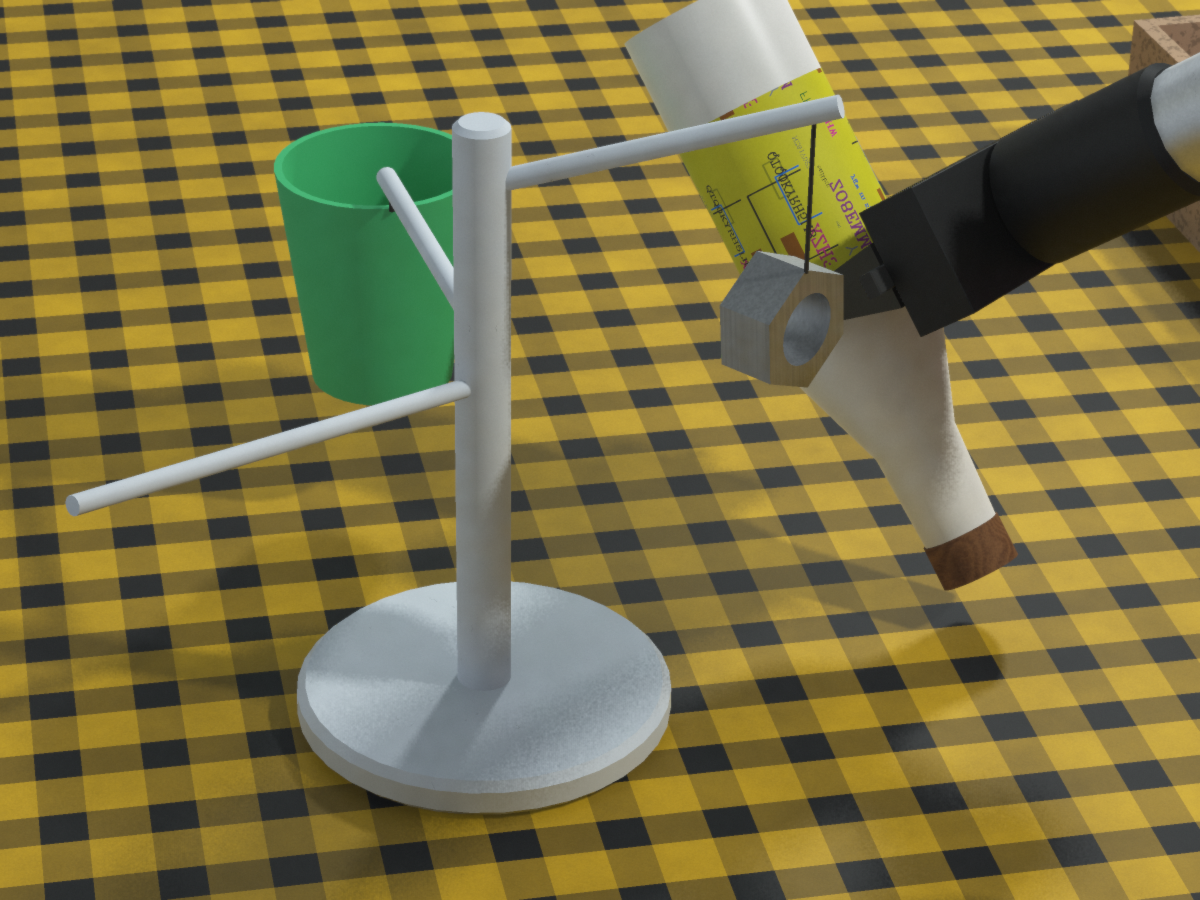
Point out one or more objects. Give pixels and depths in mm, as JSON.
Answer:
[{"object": "cup", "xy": [369, 258], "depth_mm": 1142}]

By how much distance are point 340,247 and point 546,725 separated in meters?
0.20

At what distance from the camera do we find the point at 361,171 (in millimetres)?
1198

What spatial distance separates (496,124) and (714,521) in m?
0.27

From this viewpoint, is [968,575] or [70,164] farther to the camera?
[70,164]

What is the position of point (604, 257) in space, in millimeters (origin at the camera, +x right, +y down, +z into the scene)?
(2, -87, 1413)

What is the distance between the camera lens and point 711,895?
101.0cm

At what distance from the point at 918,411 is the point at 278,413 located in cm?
29.4

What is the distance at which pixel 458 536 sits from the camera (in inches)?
41.74

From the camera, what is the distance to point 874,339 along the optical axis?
1.11m

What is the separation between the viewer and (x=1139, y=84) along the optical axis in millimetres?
1025

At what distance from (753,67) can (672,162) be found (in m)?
0.40

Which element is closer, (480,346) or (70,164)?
(480,346)

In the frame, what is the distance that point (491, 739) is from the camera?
106.0cm

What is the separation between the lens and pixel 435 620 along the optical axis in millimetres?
1124

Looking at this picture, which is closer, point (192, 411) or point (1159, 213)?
point (1159, 213)

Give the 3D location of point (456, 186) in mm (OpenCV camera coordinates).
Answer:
(-46, -84, 994)

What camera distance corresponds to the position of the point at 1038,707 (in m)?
1.11
